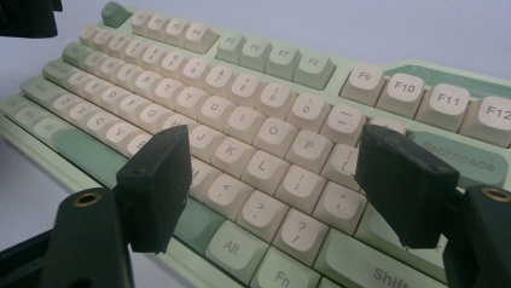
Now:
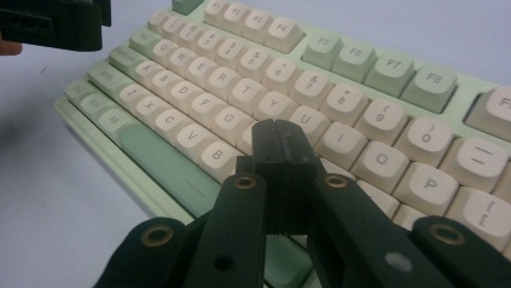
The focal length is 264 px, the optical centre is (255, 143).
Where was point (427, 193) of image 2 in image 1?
[306, 152]
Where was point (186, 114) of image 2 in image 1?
[116, 114]
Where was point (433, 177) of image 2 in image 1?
[311, 139]
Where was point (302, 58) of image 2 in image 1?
[216, 56]
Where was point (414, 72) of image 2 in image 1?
[300, 58]
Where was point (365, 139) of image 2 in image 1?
[263, 117]
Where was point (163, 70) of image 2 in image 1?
[94, 79]
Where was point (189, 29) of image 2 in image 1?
[117, 40]
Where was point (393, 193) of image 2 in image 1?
[285, 156]
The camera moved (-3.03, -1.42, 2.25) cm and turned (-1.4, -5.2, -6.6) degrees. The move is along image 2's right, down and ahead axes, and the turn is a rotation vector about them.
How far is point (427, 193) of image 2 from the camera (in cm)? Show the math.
In image 1: (306, 152)
Lens distortion: small
Without the rotation = (306, 152) rotated by (1.4, 5.2, 6.6) degrees = (330, 153)
Parallax in x = 330 − 427 = -97 px
Pixels from centre = 330 − 255 = 75 px
Depth = (focal length × move right − pixels from centre × move ahead) / parallax = (264 × (-3.03) − 75 × 2.25) / (-97) = (-799.92 − 168.75) / (-97) = -968.67 / (-97) = 10.0 cm
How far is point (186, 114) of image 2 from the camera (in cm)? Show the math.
In image 1: (116, 114)
Lens distortion: small
Without the rotation = (116, 114) rotated by (1.4, 5.2, 6.6) degrees = (149, 95)
Parallax in x = 149 − 186 = -37 px
Pixels from centre = 149 − 255 = -106 px
Depth = (focal length × move right − pixels from centre × move ahead) / parallax = (264 × (-3.03) − (-106) × 2.25) / (-37) = (-799.92 − (-238.5)) / (-37) = -561.42 / (-37) = 15.2 cm
